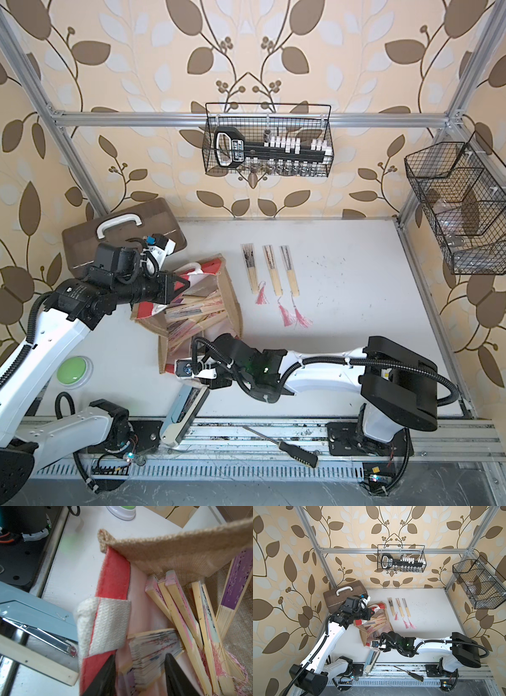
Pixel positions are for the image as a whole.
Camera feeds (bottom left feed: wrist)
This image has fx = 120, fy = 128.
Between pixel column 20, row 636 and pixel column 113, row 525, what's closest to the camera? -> pixel column 20, row 636
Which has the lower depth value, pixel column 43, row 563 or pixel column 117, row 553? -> pixel column 117, row 553
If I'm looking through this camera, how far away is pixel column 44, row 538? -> 20.6 cm
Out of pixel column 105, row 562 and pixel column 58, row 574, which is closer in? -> pixel column 105, row 562
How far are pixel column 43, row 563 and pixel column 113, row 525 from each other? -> 18.7 cm
